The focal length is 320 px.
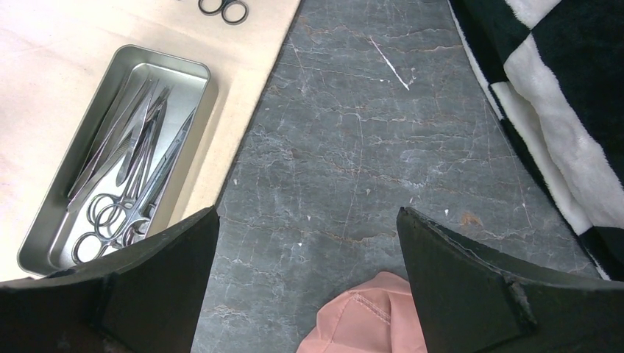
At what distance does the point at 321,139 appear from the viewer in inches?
11.62

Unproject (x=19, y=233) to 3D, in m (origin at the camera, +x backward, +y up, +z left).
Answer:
(-0.266, -0.047, 0.245)

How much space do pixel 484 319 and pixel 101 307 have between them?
0.283 feet

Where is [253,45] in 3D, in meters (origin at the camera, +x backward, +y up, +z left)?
(-0.311, 0.130, 0.056)

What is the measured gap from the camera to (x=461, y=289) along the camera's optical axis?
86mm

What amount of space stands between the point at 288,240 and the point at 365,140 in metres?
0.115

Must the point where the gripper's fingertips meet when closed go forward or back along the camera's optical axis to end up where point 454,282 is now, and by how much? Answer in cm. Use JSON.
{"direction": "back", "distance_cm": 5.9}

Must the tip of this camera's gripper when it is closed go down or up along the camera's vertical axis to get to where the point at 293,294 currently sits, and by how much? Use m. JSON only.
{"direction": "down", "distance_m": 0.081}

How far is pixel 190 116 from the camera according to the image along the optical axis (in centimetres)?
29.2

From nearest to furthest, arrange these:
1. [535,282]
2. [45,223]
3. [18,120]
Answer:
1. [535,282]
2. [45,223]
3. [18,120]

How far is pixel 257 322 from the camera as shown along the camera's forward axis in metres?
0.259

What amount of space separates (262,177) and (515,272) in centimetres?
23.2

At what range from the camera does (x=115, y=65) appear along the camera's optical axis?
28.6cm

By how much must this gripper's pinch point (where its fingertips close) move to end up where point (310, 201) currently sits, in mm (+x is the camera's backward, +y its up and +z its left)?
(-133, -4, -2)

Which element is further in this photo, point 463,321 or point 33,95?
point 33,95

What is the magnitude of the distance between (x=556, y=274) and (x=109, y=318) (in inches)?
4.00

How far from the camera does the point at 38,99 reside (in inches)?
11.48

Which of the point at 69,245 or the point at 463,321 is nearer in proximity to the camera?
the point at 463,321

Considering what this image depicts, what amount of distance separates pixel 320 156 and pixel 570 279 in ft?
0.760

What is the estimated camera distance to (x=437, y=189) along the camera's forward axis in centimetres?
28.8

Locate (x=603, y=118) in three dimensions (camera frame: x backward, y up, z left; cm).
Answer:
(-19.7, 3.7, -18.3)

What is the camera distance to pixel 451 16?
32.8 centimetres

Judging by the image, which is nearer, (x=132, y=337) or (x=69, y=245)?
(x=132, y=337)

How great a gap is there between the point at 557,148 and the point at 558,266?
108 millimetres

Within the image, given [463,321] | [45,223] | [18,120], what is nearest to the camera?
[463,321]

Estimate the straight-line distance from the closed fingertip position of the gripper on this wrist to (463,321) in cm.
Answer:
8.0

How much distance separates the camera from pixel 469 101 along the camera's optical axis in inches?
12.11
